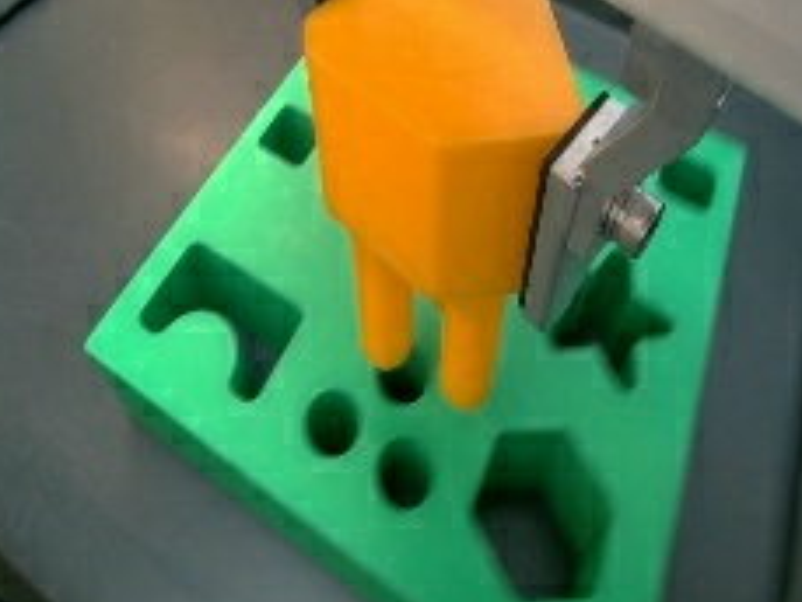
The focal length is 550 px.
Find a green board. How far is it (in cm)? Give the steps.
Pixel: (523, 540)
Opposite edges: (93, 339), (688, 450)
Span in pixels = √((688 − 93)² + (450 − 339)²) = 605 px
Actual span ≈ 24.2 cm
Depth = focal length × actual span / span in pixels = 550 × 24.2 / 605 = 22.0 cm
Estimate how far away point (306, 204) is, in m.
0.257
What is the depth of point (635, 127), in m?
0.091
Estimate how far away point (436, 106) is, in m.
0.114
